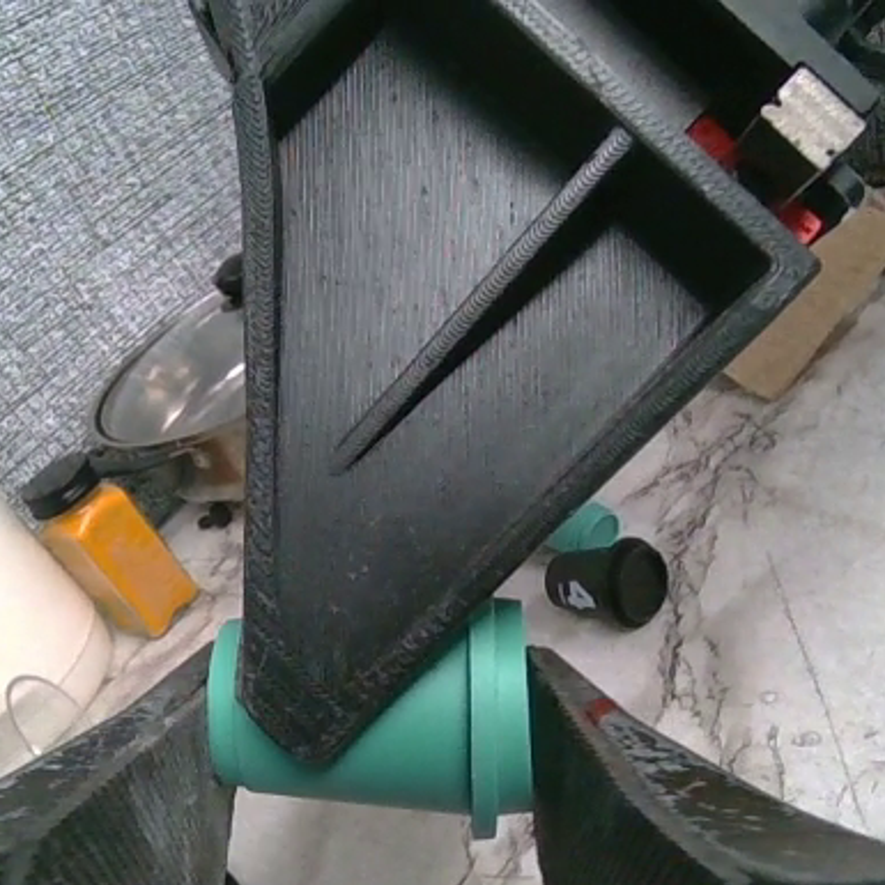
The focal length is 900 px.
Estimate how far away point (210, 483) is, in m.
0.56
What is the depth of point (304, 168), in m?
0.10
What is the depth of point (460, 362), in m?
0.10
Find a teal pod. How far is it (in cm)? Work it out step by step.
Pixel: (594, 527)
Endpoints: (570, 551), (610, 510)
Span in the image = √((610 − 570)² + (551 − 510)²) = 57 px
Physical span ≈ 2.5 cm
Distance from the camera = focal length × physical span / span in the image = 900 × 2.5 / 57 = 39.5 cm
